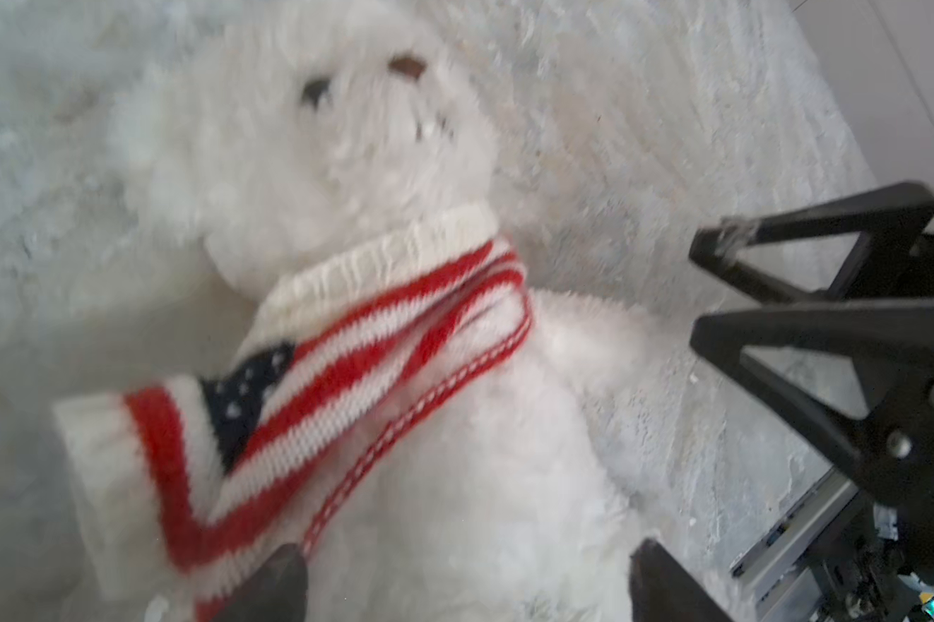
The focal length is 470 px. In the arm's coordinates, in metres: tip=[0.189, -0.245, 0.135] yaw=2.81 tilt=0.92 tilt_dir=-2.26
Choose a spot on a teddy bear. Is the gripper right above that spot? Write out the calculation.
Teddy bear: pixel (384, 439)
Where the gripper would land: (334, 530)
Error right in the picture: about -0.006 m (measured parallel to the ground, though from here the point appears right of the landing spot)
Error up in the picture: about 0.027 m
Picture right, in the arm's axes = (cos(yaw), sin(yaw)) = (cos(2.81), sin(2.81)) = (-0.946, 0.326)
Picture up, in the arm's axes = (-sin(yaw), cos(yaw)) = (-0.326, -0.946)
Move = error right * picture right + error up * picture up = -0.006 * (-0.946, 0.326) + 0.027 * (-0.326, -0.946) = (-0.003, -0.027) m
New position = tip + move = (0.189, -0.245) + (-0.003, -0.027) = (0.186, -0.272) m
Distance to move = sqrt((-0.003)^2 + (-0.027)^2) = 0.027 m
Lined up (within 0.02 m)? 0.027 >= 0.02, so no
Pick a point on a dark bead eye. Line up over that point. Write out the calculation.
Dark bead eye: pixel (318, 86)
Where the gripper would land: (334, 530)
Error right in the picture: about -0.036 m
Error up in the picture: about 0.124 m
Picture right, in the arm's axes = (cos(yaw), sin(yaw)) = (cos(2.81), sin(2.81)) = (-0.946, 0.326)
Picture up, in the arm's axes = (-sin(yaw), cos(yaw)) = (-0.326, -0.946)
Move = error right * picture right + error up * picture up = -0.036 * (-0.946, 0.326) + 0.124 * (-0.326, -0.946) = (-0.006, -0.129) m
New position = tip + move = (0.189, -0.245) + (-0.006, -0.129) = (0.183, -0.374) m
Distance to move = sqrt((-0.006)^2 + (-0.129)^2) = 0.129 m
Lined up before the move (within 0.02 m)? 0.129 >= 0.02, so no
